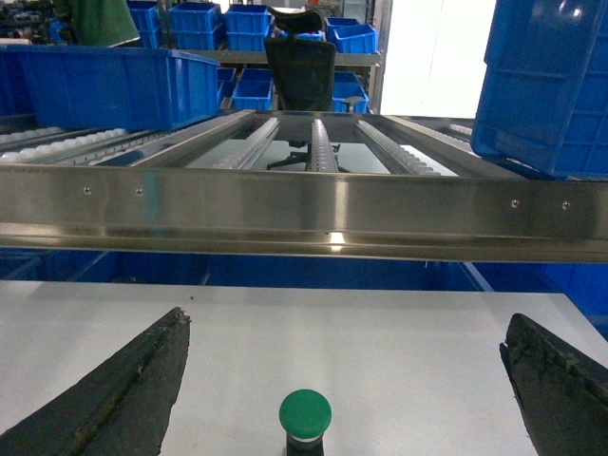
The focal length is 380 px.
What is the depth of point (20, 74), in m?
0.896
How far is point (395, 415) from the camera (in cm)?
35.3
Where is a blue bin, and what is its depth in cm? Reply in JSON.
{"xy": [81, 81], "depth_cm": 83.5}
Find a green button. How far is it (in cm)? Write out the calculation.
Location: (305, 412)
Opposite edges: (279, 414), (331, 414)
Size in the image = 331 − 279 = 52 px
True size ≈ 3.6 cm
Distance = focal length × true size ÷ size in the image = 380 × 3.6 ÷ 52 = 26.3 cm
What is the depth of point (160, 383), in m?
0.084
